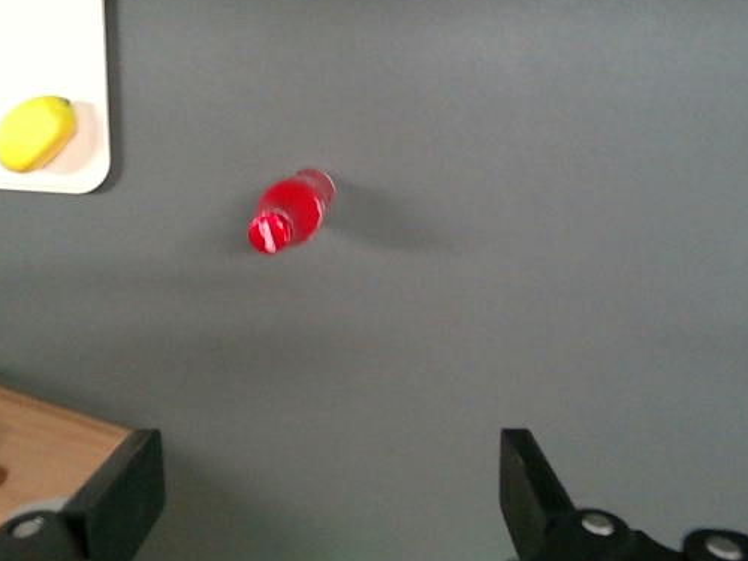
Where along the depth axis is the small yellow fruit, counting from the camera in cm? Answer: Around 51.1 cm.
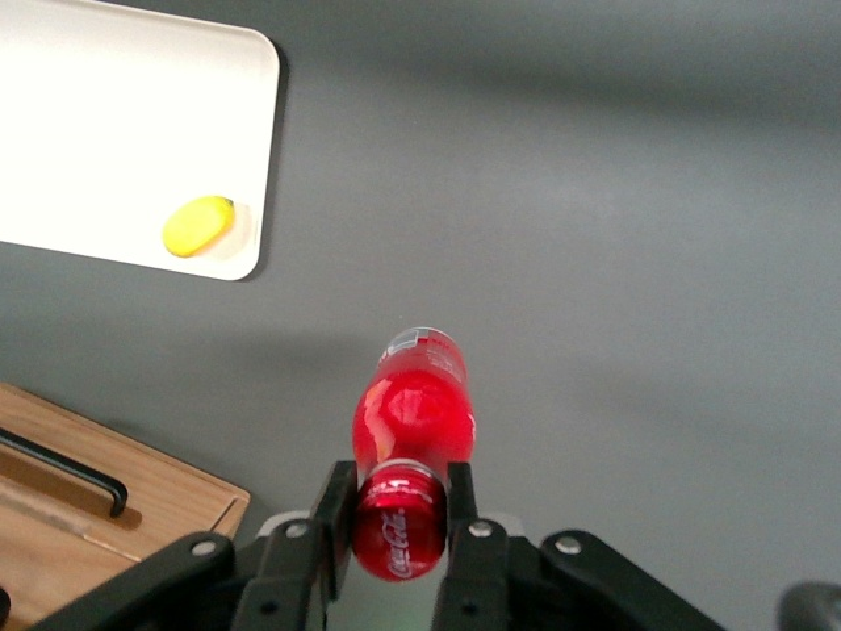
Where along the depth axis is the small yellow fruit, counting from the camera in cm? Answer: Around 52.4 cm.
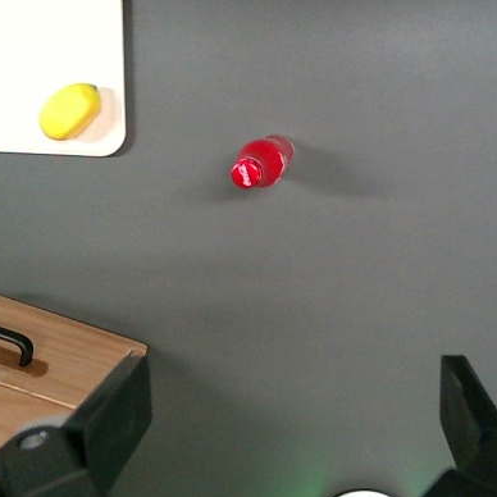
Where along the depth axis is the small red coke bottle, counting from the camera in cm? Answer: Around 49.4 cm.
